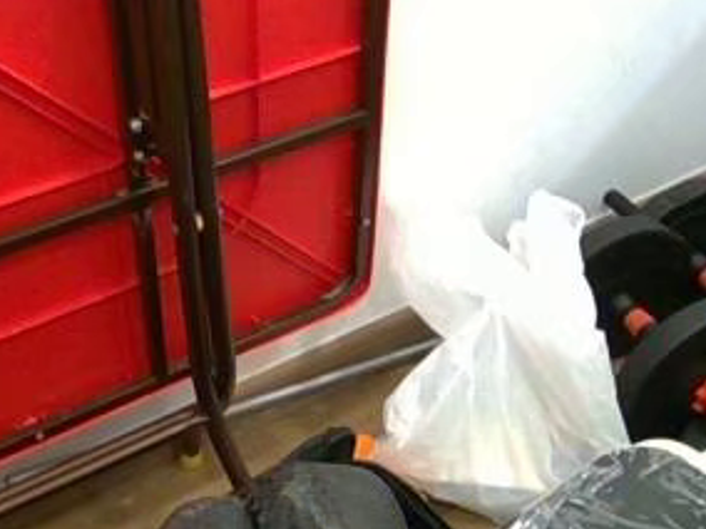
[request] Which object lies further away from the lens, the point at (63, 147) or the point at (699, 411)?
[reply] The point at (699, 411).
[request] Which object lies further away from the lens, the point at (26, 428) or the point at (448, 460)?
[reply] The point at (448, 460).
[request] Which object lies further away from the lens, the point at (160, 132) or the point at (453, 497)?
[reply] The point at (453, 497).
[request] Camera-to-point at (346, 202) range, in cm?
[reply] 103.1 cm.
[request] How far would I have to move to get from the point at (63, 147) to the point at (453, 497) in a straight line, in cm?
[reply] 56.1 cm.
